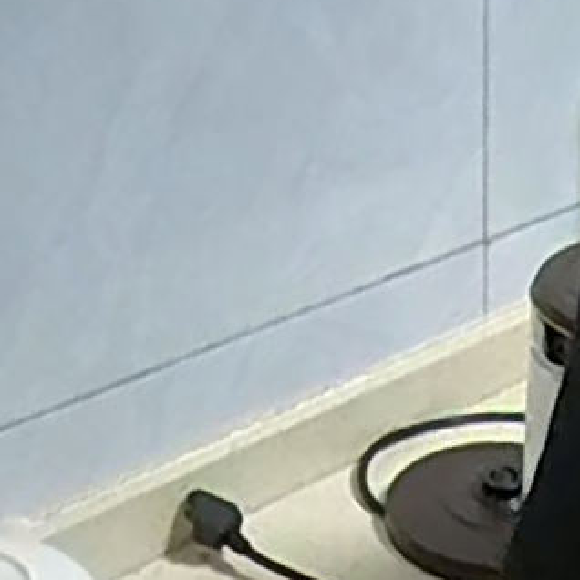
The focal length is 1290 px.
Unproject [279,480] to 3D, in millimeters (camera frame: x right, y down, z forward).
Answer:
(-6, 120, 810)

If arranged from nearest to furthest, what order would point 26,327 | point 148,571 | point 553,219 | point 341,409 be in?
point 26,327 → point 148,571 → point 341,409 → point 553,219

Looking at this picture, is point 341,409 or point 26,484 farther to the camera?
point 341,409

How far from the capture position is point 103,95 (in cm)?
68.1

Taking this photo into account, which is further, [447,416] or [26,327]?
[447,416]

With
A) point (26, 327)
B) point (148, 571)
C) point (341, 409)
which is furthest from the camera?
point (341, 409)

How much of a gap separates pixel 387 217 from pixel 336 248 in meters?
0.046

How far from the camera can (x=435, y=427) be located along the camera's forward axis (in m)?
0.867

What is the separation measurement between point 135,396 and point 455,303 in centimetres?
26.6

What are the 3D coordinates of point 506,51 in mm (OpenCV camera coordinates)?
(145, -160, 865)

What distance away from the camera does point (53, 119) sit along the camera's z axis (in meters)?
0.667

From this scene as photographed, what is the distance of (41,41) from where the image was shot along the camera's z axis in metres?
0.652

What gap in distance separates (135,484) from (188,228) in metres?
0.150

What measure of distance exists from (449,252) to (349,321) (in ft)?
0.317

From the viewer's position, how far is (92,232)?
0.694 metres

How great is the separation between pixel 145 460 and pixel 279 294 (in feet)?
0.438

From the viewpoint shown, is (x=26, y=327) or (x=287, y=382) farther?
(x=287, y=382)

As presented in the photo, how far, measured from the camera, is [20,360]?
675 mm

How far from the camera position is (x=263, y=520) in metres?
0.795

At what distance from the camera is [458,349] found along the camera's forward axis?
898mm

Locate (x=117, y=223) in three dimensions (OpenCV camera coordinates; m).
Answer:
(-0.094, -0.036, 0.702)

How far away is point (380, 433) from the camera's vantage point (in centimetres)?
85.9

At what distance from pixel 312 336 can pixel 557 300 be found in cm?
30.7
